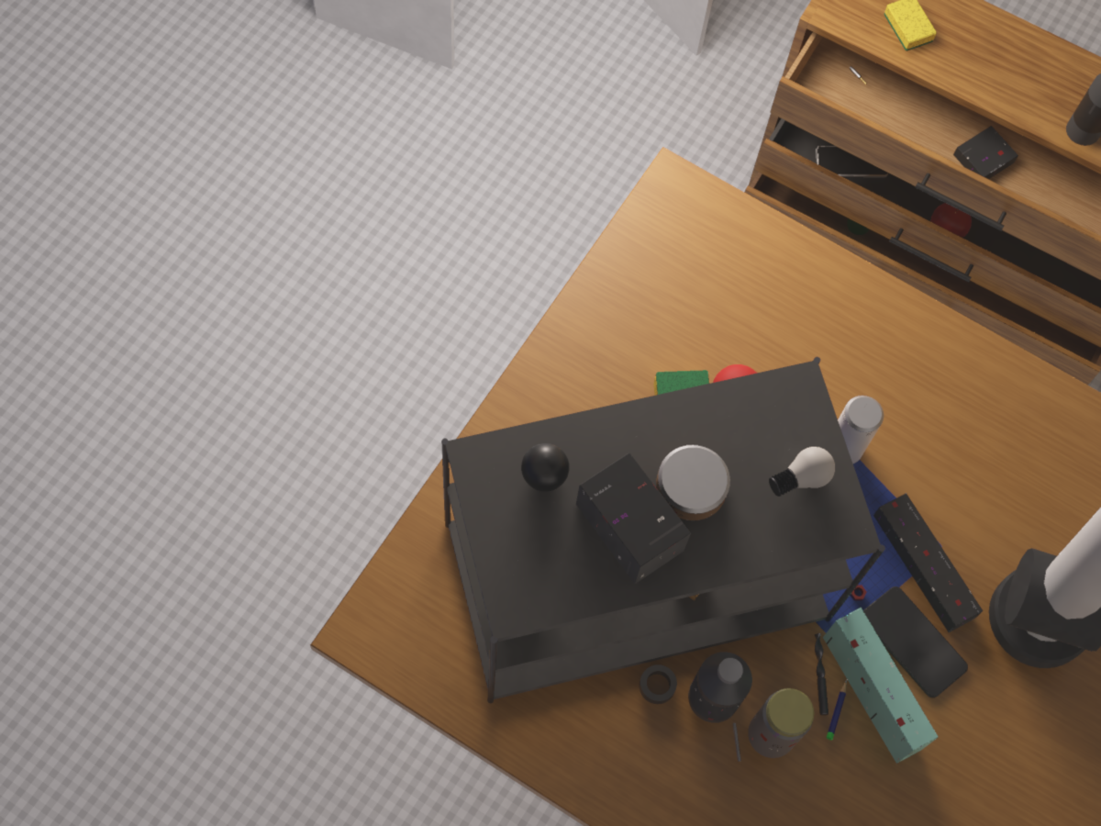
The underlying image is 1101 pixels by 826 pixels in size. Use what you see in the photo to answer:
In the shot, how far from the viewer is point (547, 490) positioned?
193.5cm

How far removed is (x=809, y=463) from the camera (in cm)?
194.2

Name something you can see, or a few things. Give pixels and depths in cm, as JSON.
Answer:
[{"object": "box", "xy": [879, 686], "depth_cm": 212.5}, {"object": "can", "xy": [694, 482], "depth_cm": 193.8}]

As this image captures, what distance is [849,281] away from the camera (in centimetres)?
244.6

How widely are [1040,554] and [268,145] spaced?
201.3cm

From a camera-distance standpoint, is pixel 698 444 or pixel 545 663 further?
pixel 545 663

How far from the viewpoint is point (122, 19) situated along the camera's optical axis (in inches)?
143.67

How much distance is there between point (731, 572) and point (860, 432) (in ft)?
1.255

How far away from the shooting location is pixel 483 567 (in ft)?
6.310

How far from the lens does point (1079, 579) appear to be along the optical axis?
6.693 ft

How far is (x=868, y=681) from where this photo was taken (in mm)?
2141

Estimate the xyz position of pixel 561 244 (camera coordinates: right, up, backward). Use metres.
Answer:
(0.024, 0.355, -3.487)

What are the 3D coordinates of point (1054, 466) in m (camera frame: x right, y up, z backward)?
(0.716, -0.076, -2.349)

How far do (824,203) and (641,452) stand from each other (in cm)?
140.0

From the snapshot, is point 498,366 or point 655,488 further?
point 498,366

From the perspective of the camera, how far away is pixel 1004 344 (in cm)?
241.9

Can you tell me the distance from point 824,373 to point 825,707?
48.8cm

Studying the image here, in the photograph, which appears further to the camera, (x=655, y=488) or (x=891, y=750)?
(x=891, y=750)
